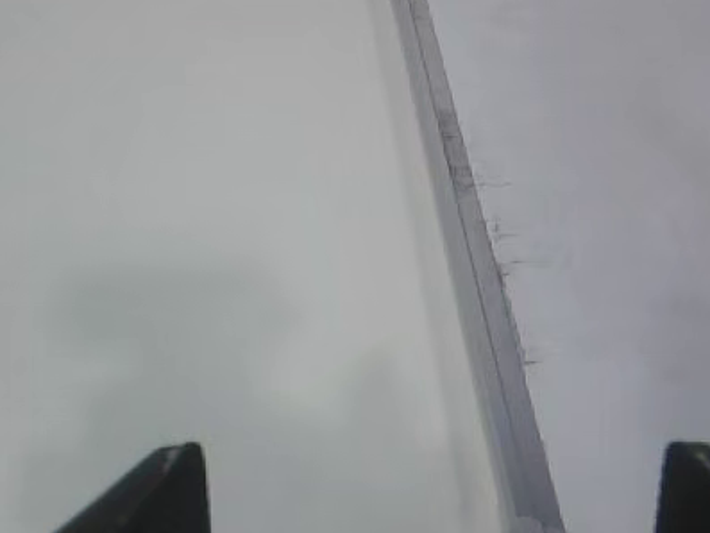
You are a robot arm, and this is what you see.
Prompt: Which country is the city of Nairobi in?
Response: Kenya

Prompt: Does the end effector have to travel left to line up with the spot @ 684,270?
Response: no

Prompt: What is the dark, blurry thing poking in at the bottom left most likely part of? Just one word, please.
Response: Gripper

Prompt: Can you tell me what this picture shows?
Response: It's a close view of a smooth, pale panel with a grey border strip, next to a light surface with some thin dark marks near the strip, and dark gripper tips at the bottom of the view.

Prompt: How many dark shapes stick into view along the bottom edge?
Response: Two dark shapes

